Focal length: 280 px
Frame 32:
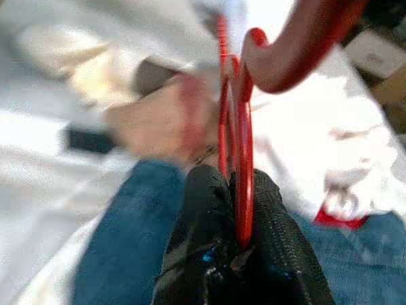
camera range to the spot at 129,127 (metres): 0.23
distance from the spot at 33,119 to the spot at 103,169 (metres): 0.09
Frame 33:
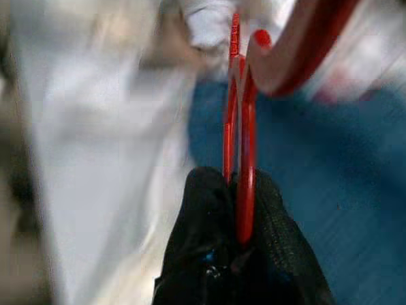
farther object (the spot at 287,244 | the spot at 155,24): spot at 155,24
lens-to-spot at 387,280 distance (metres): 0.18
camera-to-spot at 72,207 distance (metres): 0.21
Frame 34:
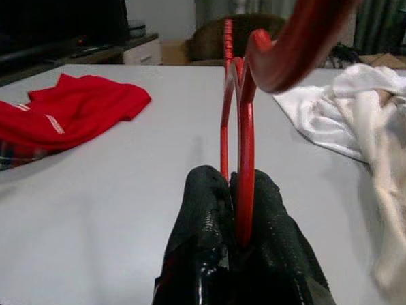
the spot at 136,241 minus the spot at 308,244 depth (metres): 0.19
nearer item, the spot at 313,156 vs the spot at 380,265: spot at 380,265
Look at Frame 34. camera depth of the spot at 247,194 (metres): 0.07
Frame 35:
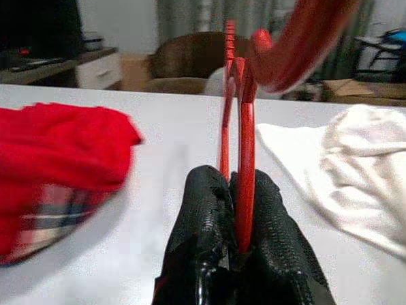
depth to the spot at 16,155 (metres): 0.21
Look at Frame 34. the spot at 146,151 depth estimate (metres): 0.39
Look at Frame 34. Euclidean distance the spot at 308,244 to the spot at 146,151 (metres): 0.34
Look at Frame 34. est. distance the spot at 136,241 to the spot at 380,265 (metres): 0.20
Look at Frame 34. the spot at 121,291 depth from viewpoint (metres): 0.21
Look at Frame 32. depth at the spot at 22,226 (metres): 0.20
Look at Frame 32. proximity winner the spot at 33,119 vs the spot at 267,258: spot at 267,258
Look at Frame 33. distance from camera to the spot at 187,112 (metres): 0.24
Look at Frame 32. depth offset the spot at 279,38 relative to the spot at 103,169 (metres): -0.15
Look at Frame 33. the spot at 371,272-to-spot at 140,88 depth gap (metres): 0.06
